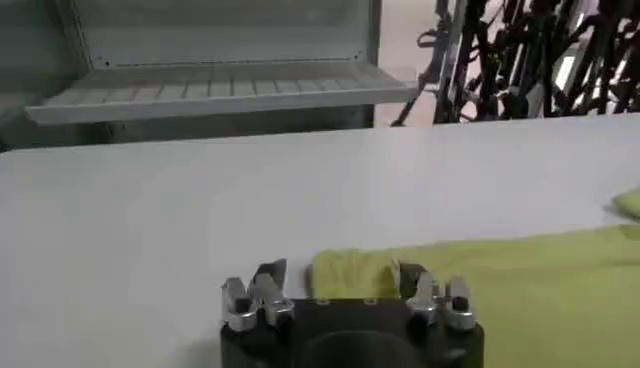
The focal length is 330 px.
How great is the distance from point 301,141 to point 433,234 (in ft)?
0.710

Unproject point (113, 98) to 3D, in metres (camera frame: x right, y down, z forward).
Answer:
(-0.487, -0.211, 0.769)

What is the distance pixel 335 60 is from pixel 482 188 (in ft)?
3.082

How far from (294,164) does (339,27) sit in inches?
35.60

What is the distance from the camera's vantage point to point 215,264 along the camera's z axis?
232mm

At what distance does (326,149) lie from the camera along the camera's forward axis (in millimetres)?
401

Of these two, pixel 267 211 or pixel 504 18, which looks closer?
pixel 267 211

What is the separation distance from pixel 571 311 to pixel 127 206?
1.126ft

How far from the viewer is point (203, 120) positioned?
1.102m

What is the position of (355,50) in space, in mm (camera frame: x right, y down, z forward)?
(121, -483, 1155)

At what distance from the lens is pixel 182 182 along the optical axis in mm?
326

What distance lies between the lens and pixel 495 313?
200mm

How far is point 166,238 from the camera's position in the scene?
255mm

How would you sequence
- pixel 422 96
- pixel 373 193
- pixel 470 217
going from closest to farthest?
pixel 470 217 < pixel 373 193 < pixel 422 96

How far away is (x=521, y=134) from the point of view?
1.508 ft

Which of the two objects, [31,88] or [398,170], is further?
[31,88]

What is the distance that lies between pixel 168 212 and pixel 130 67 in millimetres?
931

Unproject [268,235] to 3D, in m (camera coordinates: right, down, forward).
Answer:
(-0.041, 0.037, 0.260)

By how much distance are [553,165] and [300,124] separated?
915 millimetres

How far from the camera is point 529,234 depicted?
26.7cm

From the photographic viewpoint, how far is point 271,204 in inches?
11.68

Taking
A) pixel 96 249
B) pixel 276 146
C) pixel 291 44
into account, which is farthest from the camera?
pixel 291 44
